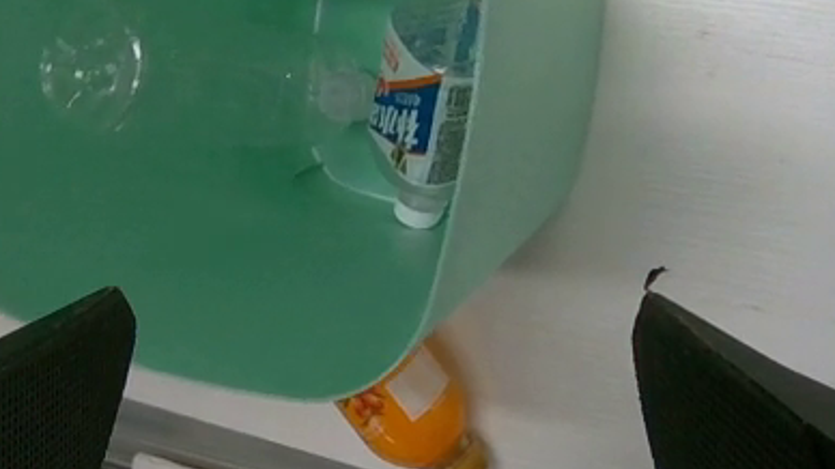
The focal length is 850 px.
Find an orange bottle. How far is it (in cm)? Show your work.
Pixel: (407, 416)
Endpoints: (385, 460), (466, 403)
Size in the image = √((466 − 385)² + (460 − 403)²) = 99 px
True size ≈ 5.7 cm
Depth = focal length × true size / size in the image = 850 × 5.7 / 99 = 48.9 cm
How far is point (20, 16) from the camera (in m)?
0.328
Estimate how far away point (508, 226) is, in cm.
32.0
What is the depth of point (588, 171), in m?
0.475
